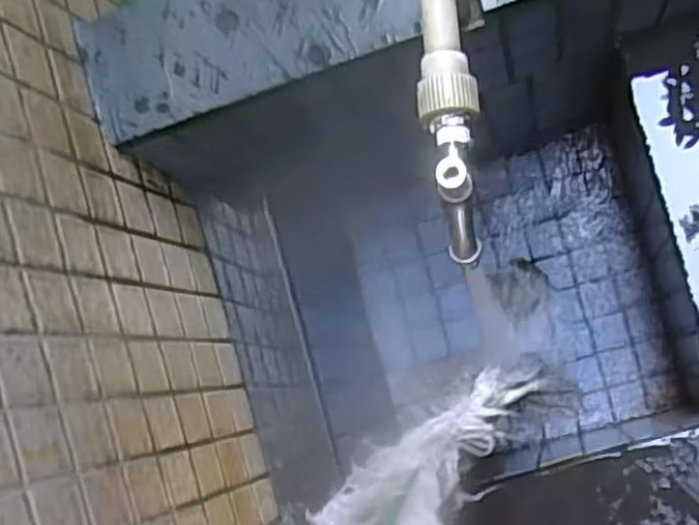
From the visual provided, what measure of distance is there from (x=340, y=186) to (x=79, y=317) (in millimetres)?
508

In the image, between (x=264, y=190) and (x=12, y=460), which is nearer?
(x=12, y=460)

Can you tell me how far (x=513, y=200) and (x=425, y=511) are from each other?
724 mm

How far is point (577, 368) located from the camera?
995 mm

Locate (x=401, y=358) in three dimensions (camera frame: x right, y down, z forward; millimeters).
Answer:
(76, 138, 1046)

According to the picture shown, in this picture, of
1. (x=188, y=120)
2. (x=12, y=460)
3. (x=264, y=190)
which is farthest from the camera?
(x=264, y=190)

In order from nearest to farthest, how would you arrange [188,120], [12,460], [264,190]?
[12,460], [188,120], [264,190]

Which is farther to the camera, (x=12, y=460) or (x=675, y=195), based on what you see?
(x=675, y=195)

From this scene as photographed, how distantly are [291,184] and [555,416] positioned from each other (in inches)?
18.66

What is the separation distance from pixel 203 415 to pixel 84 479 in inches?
7.49

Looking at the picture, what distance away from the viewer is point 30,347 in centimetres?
55.0

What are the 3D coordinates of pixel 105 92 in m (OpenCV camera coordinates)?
(-0.201, -0.137, 0.719)

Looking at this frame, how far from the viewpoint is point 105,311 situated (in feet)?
2.12

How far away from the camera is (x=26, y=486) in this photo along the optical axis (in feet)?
1.62

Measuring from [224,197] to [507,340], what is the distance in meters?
0.41

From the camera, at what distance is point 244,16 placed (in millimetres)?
688

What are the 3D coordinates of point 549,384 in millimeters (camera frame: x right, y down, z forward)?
(277, 169, 994)

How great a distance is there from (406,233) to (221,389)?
1.281 feet

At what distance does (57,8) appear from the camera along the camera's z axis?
745mm

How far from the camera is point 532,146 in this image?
103.4cm

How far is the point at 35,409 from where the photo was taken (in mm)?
531

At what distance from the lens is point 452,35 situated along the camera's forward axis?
53.9cm
